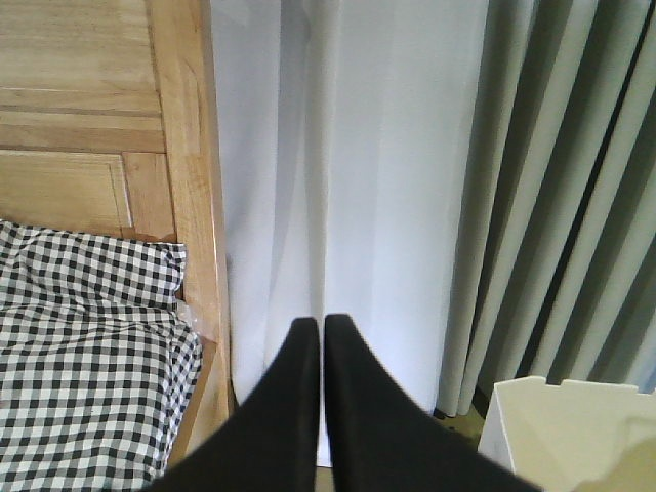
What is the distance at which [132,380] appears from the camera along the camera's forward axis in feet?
2.043

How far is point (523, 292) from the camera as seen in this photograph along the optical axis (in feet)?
3.539

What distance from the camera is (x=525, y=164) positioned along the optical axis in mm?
906

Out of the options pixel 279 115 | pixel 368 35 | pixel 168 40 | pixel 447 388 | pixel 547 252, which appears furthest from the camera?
pixel 447 388

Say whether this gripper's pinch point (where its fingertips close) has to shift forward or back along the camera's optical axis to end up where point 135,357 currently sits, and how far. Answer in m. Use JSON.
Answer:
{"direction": "forward", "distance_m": 0.525}

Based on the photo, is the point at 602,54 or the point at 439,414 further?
the point at 439,414

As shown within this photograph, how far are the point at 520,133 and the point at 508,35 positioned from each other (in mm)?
181

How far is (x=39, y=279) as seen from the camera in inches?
28.65

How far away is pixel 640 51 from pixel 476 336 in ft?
2.017

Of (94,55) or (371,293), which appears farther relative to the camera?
(371,293)

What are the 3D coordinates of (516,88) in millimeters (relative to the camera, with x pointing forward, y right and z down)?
(847, 331, -226)

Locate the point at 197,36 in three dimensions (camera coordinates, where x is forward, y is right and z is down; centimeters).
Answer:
(64.4, -14.9, -23.8)

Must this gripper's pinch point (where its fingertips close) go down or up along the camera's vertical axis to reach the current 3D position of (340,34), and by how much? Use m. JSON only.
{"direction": "up", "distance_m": 0.295}

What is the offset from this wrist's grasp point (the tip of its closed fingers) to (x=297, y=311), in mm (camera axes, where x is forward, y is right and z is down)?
(805, -34, 127)

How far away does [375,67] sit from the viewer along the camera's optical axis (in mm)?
763

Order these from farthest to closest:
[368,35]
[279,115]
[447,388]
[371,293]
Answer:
[447,388] → [371,293] → [279,115] → [368,35]

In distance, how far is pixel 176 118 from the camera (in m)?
0.692

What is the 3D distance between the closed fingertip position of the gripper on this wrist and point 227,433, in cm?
5.0

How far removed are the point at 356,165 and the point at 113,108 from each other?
14.34 inches

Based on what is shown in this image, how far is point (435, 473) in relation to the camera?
0.061 meters

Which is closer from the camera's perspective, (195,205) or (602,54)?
(195,205)

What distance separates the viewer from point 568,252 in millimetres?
1017

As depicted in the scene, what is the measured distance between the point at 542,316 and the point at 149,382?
0.829 meters

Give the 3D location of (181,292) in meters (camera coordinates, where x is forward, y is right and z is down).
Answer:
(0.827, -0.218, 0.110)

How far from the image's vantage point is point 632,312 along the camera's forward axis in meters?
1.122

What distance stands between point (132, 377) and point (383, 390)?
0.610 metres

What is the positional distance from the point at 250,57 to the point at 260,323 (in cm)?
46.7
